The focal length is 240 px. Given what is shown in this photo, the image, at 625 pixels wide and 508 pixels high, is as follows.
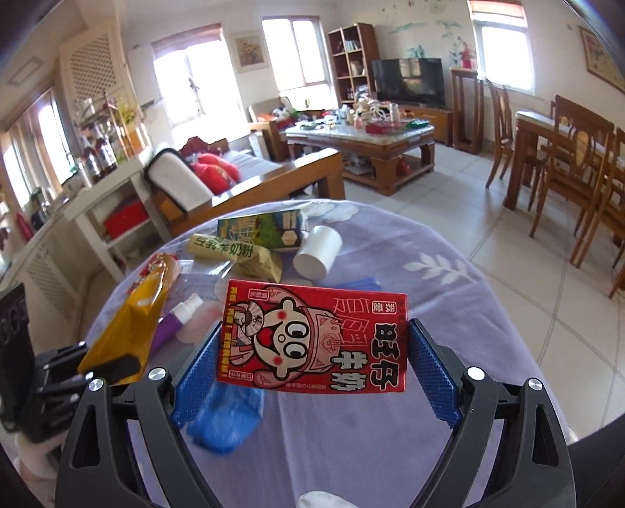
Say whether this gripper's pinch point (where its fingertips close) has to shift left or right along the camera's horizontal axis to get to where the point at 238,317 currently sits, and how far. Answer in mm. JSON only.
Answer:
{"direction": "left", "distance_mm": 35}

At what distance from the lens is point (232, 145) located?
2.993m

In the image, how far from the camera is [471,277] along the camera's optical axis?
21.6cm

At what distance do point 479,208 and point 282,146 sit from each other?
2233 millimetres

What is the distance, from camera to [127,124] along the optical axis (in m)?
1.152

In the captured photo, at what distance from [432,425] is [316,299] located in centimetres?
13.2

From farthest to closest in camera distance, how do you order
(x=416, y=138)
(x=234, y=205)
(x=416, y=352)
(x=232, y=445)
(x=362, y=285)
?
(x=416, y=138) → (x=234, y=205) → (x=362, y=285) → (x=232, y=445) → (x=416, y=352)

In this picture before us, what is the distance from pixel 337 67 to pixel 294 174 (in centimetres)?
379.7

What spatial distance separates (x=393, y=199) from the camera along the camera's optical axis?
5.678ft

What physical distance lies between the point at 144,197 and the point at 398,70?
3556 mm

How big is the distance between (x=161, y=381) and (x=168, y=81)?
3.628 m

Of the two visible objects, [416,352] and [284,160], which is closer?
[416,352]

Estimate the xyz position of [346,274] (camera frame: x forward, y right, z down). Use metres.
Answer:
(0.264, 0.035, 0.013)

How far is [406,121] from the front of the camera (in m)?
1.701

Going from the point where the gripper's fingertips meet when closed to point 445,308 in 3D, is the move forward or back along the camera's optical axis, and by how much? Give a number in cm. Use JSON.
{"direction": "forward", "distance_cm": 7.1}

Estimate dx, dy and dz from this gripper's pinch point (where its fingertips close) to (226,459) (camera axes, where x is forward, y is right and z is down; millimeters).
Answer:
(5, -70, 118)

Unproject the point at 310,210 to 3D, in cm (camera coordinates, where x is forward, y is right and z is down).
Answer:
(37.8, -0.6, -8.1)

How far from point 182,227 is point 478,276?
36.85 inches

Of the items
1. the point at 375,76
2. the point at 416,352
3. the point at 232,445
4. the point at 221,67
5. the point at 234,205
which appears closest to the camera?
the point at 416,352

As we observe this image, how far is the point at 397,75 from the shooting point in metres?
2.586

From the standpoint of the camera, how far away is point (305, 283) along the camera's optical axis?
0.266 meters

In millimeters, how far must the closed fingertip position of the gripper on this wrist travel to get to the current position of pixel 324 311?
26

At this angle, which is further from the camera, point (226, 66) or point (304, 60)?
point (304, 60)

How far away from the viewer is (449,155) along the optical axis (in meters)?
2.264

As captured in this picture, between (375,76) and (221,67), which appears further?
(375,76)

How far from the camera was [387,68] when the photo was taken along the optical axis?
260.5 centimetres

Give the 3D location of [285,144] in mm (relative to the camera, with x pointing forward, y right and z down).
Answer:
(2654, -344, -1404)
